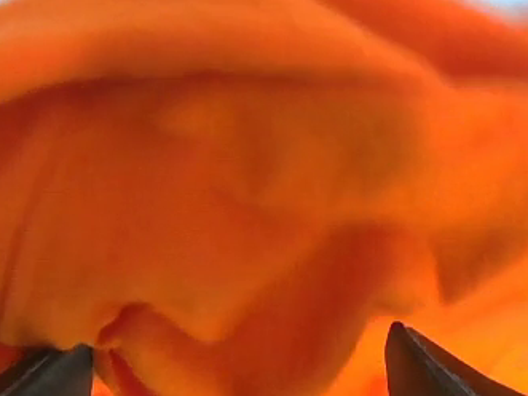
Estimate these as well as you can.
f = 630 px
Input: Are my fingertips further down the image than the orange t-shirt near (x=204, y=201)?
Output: Yes.
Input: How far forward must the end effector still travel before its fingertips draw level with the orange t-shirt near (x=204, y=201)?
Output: Roughly 1.8 cm ahead of the tips.
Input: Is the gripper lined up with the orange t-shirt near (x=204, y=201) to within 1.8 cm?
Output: No
